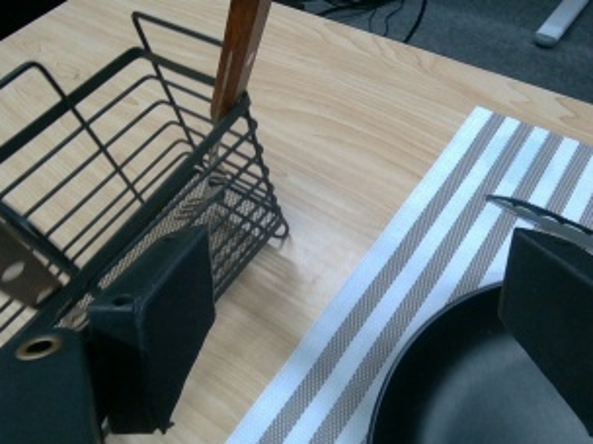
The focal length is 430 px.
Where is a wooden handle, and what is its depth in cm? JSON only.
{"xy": [244, 34], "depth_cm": 15.0}
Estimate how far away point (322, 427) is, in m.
0.23
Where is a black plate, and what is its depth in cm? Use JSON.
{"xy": [473, 411], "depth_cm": 22.1}
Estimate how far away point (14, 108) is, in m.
0.41
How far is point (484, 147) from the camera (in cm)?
32.4
